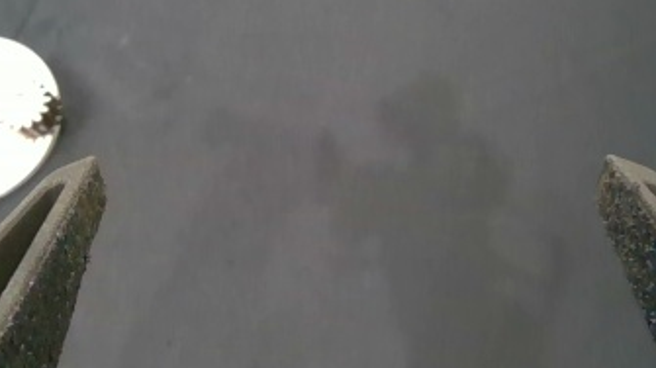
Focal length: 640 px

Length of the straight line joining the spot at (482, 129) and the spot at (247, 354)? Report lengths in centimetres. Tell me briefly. I'd say 23.7 cm.
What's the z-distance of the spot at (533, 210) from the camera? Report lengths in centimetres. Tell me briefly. Depth: 46.3 cm.
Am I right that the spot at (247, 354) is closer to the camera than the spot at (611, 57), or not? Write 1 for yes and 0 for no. 1
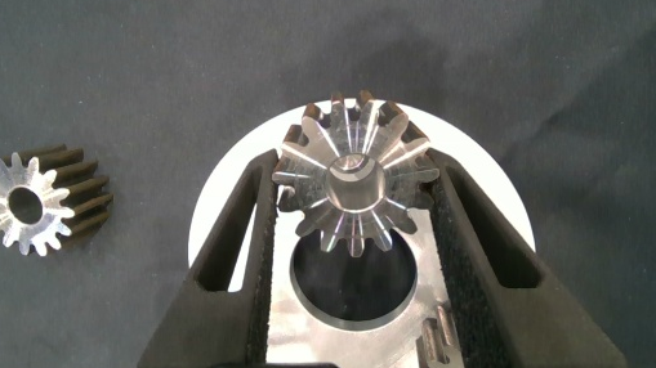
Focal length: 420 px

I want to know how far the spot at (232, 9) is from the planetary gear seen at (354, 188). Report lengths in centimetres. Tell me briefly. Roughly 9.4 cm.
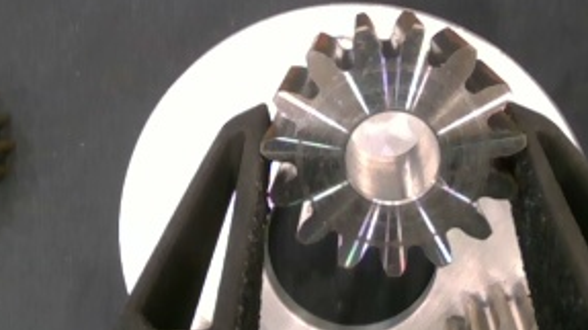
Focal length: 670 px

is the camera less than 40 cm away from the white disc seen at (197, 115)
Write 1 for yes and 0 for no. 1
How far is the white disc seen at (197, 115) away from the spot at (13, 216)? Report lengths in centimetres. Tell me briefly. Roughly 7.4 cm in a straight line.
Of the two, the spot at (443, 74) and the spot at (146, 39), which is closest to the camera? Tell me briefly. The spot at (443, 74) is nearer the lens.
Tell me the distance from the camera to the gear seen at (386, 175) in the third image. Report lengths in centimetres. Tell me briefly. Roughly 10.7 cm.
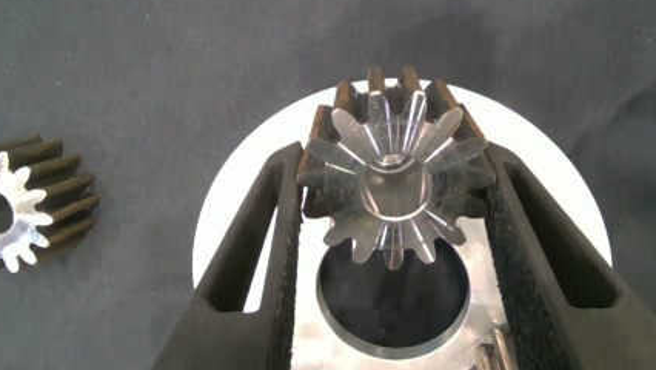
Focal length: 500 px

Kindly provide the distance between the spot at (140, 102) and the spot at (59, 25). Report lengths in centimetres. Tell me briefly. 3.8 cm
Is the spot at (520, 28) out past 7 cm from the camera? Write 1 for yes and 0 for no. 1
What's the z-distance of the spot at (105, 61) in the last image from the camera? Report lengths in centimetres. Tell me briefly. The depth is 17.1 cm.
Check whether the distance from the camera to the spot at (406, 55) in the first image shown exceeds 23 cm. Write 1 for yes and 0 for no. 1
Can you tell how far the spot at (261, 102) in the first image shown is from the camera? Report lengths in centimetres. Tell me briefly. About 48.7 cm from the camera.
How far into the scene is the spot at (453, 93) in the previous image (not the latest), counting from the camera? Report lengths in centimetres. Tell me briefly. It's 10.4 cm away.
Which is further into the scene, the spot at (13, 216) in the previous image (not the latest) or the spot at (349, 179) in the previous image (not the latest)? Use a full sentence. The spot at (13, 216) in the previous image (not the latest) is farther.
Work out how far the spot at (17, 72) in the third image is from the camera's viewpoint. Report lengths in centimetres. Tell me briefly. That's 20.6 cm.
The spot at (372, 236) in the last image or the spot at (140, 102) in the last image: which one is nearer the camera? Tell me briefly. Closer: the spot at (372, 236) in the last image
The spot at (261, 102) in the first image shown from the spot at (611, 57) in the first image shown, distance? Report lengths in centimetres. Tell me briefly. It comes to 26.9 cm.
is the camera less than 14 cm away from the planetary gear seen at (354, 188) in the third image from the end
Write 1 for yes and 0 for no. 1
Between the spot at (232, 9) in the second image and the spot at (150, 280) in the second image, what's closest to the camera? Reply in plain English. The spot at (232, 9) in the second image, by the look of it.
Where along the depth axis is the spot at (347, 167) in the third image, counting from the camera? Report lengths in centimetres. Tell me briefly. 10.7 cm or so.
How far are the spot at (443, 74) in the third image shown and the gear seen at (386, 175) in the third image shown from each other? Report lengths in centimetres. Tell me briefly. Around 1.8 cm, point to point.
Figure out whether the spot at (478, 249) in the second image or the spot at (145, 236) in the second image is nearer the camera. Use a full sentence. The nearer one is the spot at (478, 249) in the second image.
